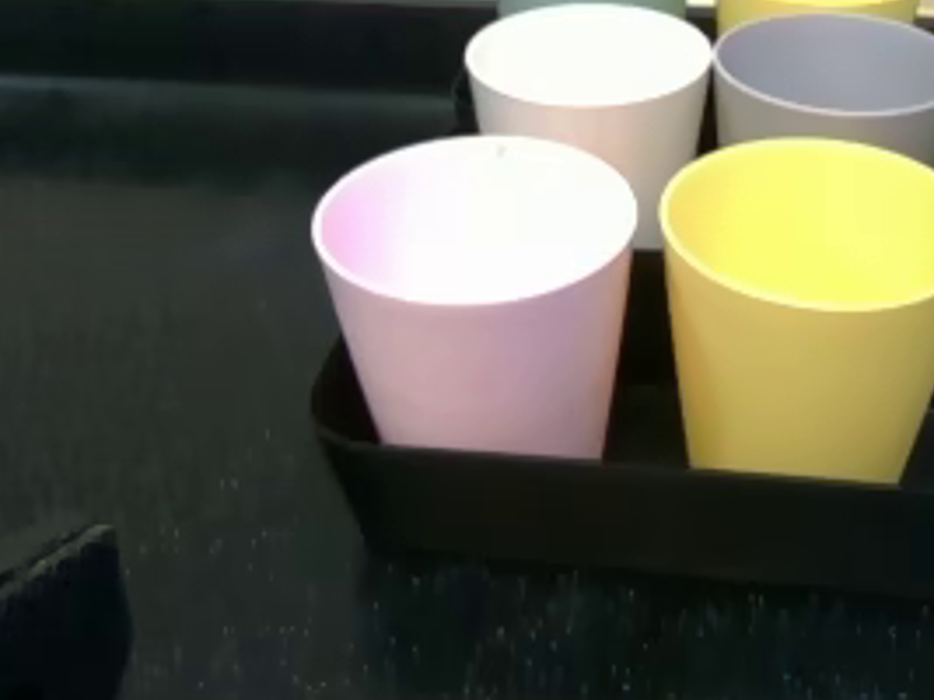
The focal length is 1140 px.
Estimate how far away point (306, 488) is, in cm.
34.0
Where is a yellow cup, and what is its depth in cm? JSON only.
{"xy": [827, 236], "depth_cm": 33.5}
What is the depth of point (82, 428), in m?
0.364
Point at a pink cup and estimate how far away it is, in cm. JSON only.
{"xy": [470, 229], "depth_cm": 33.2}
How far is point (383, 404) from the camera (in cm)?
29.8
